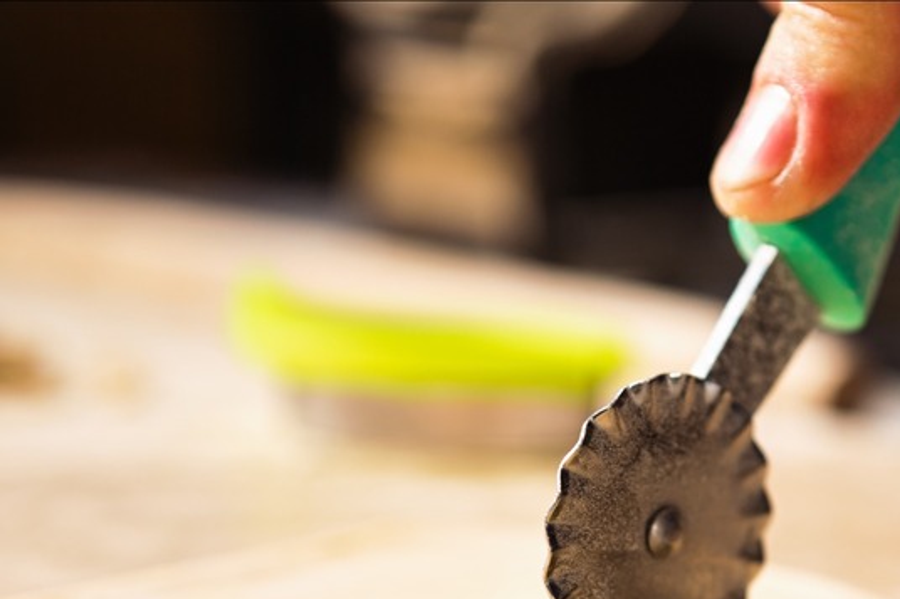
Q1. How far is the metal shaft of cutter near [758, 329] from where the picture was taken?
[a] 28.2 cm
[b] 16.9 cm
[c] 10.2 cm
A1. a

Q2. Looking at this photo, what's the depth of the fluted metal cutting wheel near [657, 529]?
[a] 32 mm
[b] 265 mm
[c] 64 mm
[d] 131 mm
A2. b

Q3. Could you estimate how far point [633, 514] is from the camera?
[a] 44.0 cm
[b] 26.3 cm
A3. b

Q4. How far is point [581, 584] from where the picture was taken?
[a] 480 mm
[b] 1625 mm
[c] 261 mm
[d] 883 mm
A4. c

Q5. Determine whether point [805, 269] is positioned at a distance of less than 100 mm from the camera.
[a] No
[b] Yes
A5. a

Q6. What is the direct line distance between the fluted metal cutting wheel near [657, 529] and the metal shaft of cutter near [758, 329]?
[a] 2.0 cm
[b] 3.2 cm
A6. b

